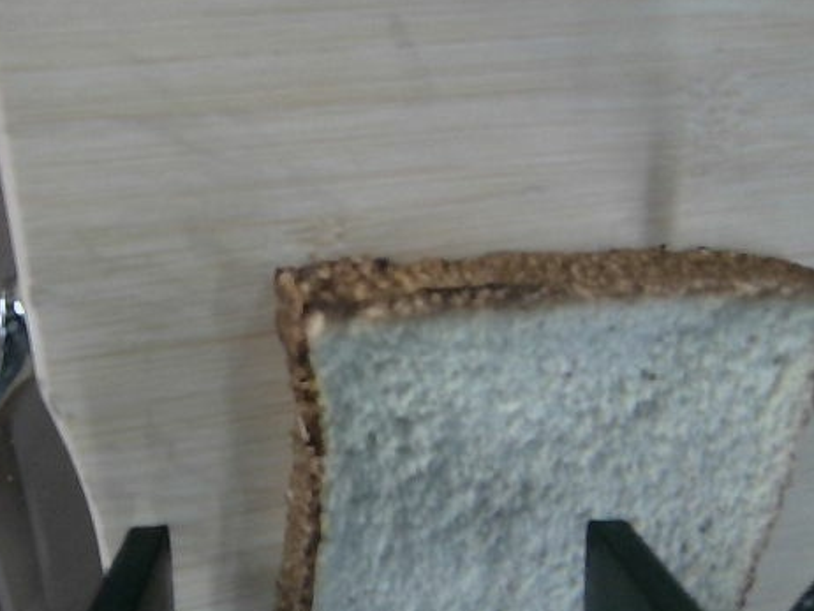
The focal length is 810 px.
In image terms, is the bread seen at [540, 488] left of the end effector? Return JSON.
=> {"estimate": false}
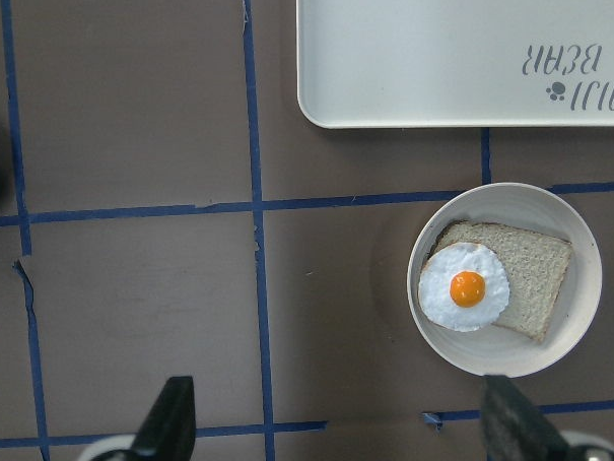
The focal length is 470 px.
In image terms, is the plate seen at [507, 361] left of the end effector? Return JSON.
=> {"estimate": false}
